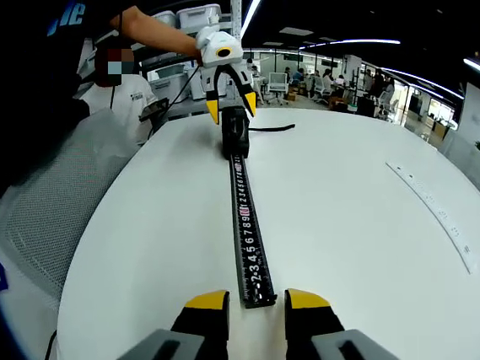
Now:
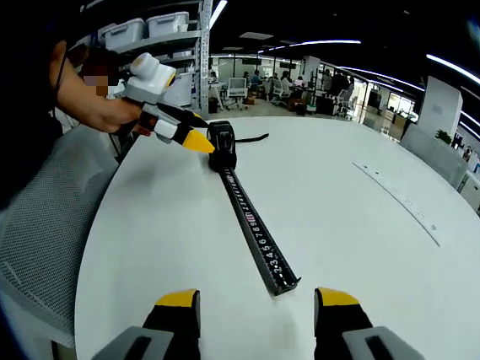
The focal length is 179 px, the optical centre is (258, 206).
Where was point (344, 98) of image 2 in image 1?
[385, 100]
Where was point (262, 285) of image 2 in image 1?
[237, 293]
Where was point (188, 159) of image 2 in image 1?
[204, 145]
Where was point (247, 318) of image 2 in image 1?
hidden
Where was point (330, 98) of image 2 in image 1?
[371, 99]
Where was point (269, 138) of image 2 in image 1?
[295, 129]
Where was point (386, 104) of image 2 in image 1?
[427, 110]
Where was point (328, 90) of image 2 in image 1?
[369, 91]
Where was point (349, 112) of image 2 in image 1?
[390, 115]
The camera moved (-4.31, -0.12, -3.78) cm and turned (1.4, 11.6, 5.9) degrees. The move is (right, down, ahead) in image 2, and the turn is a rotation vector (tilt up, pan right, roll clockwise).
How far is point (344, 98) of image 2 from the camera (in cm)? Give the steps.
Same point in image 1: (385, 100)
Lens distortion: too large to triangulate
Depth by eye ~ 420.7 cm
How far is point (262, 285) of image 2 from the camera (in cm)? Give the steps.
Same point in image 1: (237, 293)
Lens distortion: too large to triangulate
Depth by eye ~ 16.9 cm
